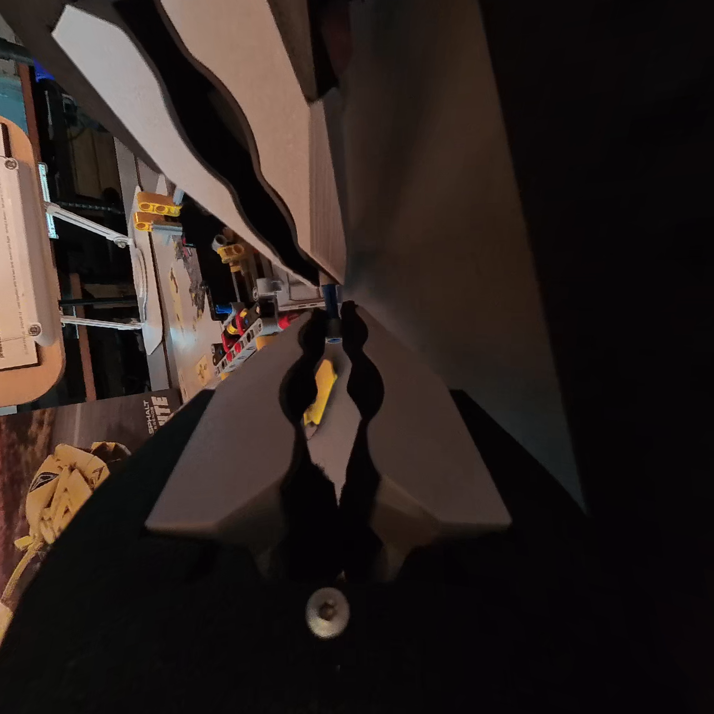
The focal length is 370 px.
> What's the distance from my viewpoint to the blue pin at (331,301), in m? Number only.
0.140
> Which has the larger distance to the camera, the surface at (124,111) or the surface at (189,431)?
surface at (124,111)
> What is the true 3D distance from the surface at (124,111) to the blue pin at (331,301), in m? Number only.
0.085
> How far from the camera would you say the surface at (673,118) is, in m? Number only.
0.063
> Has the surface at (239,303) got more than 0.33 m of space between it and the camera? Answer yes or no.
No
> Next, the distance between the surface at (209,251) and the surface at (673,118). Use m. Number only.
0.212
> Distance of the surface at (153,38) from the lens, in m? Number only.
0.090
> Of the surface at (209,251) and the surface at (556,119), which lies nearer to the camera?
surface at (556,119)
